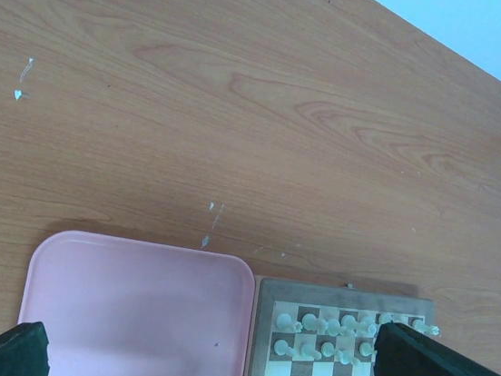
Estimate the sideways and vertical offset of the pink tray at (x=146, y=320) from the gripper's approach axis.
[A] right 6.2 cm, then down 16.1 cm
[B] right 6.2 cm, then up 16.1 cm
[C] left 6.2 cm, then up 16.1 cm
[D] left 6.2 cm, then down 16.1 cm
D
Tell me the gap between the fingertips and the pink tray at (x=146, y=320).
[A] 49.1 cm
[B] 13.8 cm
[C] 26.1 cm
C
